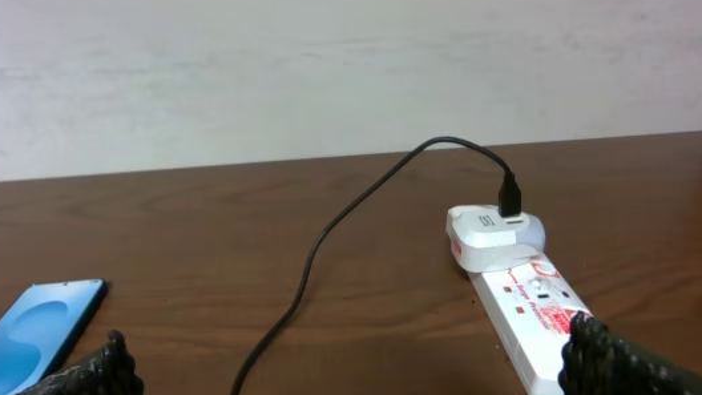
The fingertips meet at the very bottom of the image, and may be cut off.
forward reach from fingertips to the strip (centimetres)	20.0
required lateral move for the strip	right
